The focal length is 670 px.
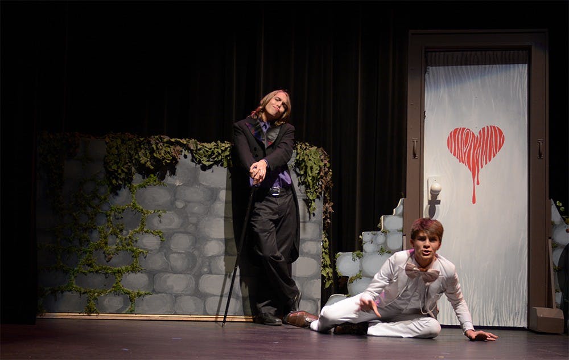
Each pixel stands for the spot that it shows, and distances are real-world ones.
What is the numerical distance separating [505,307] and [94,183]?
3190 millimetres

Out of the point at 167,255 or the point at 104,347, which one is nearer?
the point at 104,347

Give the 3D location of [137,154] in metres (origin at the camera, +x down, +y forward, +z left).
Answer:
(-0.18, 4.72, 1.03)

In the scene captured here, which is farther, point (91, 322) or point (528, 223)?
point (528, 223)

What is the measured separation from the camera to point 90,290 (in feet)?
15.0

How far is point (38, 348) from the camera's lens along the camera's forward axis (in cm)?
315

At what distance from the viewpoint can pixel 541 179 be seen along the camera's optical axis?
16.7 feet

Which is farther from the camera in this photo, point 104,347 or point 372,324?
point 372,324

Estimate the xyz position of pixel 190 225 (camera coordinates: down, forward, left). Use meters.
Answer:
(0.32, 4.75, 0.66)

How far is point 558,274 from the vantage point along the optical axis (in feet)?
16.3

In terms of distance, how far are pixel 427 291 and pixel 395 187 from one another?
1.33 meters

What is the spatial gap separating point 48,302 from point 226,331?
1.35 m

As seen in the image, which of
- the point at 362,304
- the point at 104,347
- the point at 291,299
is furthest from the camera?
the point at 291,299

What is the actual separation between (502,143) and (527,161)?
23cm

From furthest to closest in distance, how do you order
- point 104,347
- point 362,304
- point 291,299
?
point 291,299
point 362,304
point 104,347

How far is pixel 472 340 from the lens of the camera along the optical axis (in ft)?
13.0

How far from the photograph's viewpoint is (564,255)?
495 cm

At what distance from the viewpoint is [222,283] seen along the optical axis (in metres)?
4.73

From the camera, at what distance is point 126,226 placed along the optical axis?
4.68 m

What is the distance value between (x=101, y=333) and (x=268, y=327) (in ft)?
3.71

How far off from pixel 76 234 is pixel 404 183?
2.47 metres

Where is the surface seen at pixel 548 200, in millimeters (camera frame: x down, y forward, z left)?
(152, 5066, -1995)

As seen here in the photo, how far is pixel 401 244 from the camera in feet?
16.4
